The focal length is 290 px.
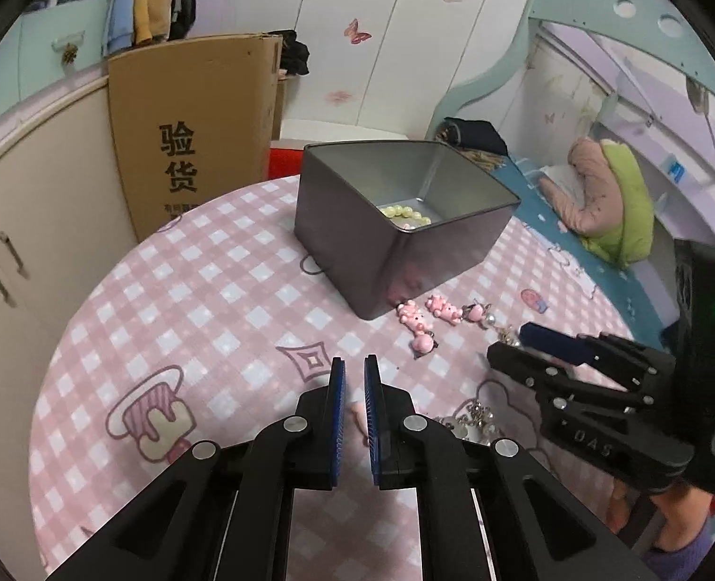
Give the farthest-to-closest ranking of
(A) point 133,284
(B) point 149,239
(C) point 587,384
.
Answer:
(B) point 149,239, (A) point 133,284, (C) point 587,384

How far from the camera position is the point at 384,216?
12.8cm

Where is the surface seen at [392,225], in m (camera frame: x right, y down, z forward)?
(0.016, -0.029, 0.126)

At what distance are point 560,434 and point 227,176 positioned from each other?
0.86 meters

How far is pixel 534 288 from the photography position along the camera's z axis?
0.24 m

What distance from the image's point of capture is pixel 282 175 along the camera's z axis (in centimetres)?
110.6

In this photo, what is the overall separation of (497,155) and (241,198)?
142.4cm

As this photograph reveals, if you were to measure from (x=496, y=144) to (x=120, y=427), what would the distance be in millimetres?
1565

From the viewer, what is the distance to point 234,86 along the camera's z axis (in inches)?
20.41

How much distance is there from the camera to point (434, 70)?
3.618 ft

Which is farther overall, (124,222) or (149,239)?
(124,222)

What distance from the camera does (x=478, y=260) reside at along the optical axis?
0.23 metres

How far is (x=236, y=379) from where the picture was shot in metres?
0.13

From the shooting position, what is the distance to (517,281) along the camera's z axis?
0.24m

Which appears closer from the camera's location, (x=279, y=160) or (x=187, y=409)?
(x=187, y=409)

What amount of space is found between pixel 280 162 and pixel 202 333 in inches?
42.52

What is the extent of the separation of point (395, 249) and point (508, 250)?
0.643ft

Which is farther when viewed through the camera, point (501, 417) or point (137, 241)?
point (137, 241)

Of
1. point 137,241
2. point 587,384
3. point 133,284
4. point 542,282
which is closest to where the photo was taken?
point 587,384

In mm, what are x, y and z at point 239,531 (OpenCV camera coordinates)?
(-22, 46, 38)

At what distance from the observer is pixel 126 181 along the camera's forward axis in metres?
0.63

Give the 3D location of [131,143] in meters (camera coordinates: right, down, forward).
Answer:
(-0.619, -0.414, 0.546)

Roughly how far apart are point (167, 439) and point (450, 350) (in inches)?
6.57
